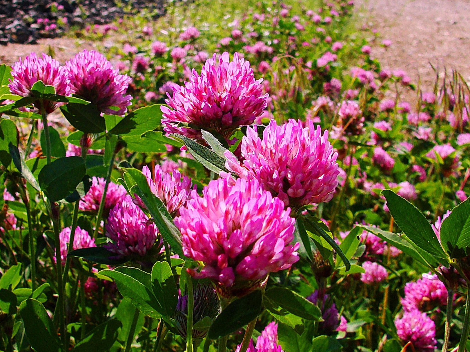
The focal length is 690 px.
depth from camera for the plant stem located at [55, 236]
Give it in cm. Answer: Around 25.8 cm.
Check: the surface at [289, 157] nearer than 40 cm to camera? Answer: yes
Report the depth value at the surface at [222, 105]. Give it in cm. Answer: It's 25.2 cm away.
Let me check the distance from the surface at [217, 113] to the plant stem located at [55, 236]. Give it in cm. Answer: Around 7.6 cm, point to point.
